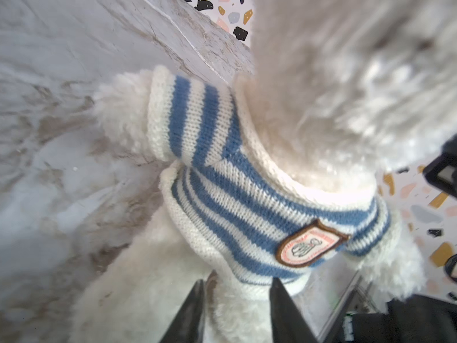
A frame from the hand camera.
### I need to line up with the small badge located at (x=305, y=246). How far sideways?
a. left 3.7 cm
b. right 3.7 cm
b.

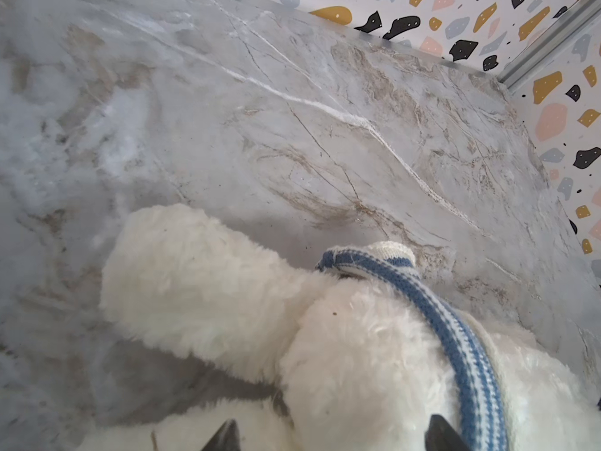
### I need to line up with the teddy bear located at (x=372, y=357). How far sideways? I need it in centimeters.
right 1.7 cm

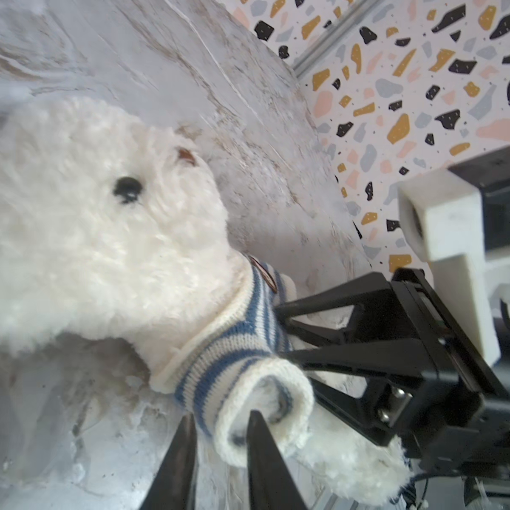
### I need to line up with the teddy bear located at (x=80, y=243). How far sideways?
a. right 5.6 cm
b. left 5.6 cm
b.

